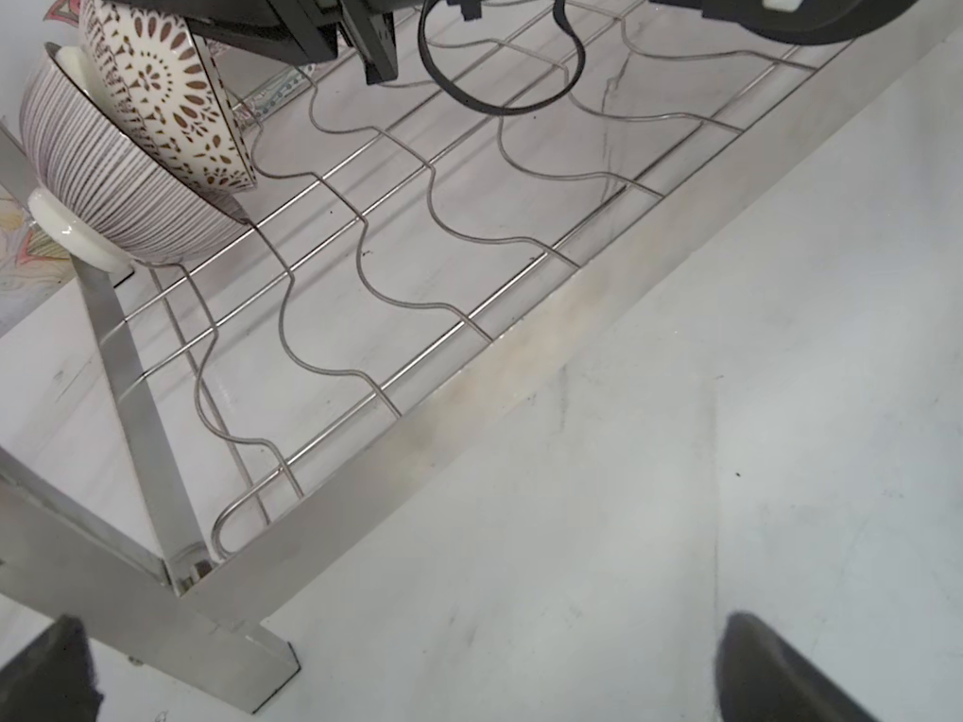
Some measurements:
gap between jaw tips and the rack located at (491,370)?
about 9.0 centimeters
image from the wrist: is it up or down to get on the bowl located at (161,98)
up
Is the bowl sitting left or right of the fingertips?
left
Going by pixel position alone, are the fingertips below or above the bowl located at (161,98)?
below
